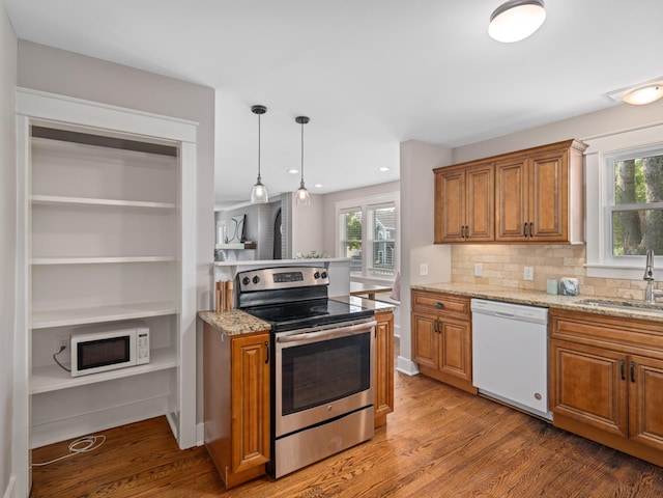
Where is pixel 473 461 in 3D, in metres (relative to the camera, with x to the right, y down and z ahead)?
(0.89, 1.32, 2.25)

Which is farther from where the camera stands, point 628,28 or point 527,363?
point 527,363

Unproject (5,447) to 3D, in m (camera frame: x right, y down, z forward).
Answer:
(-1.56, 0.95, 1.73)

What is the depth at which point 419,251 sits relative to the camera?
3.73 meters

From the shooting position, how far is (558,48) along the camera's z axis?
6.54 feet

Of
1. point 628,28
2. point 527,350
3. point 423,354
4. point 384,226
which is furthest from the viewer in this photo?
point 384,226

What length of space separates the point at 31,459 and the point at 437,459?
8.09 feet

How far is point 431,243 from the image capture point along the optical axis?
12.6 feet

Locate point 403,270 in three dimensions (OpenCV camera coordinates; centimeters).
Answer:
(75, 22, 373)

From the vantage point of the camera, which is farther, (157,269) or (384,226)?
(384,226)

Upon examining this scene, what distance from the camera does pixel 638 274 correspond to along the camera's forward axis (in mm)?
2717

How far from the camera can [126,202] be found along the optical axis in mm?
2246

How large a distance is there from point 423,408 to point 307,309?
1.38 m

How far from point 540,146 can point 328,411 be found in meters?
2.66

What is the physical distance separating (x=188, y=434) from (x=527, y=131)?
3.74 metres

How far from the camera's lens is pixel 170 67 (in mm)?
2215

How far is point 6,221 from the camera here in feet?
5.68

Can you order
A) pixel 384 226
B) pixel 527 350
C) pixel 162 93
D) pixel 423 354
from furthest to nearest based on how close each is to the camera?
pixel 384 226, pixel 423 354, pixel 527 350, pixel 162 93

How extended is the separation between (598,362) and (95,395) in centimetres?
341

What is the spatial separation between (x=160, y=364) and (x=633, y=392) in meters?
3.03

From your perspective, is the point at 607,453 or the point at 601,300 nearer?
the point at 607,453

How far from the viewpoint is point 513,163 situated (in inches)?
125

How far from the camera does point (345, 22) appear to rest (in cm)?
177
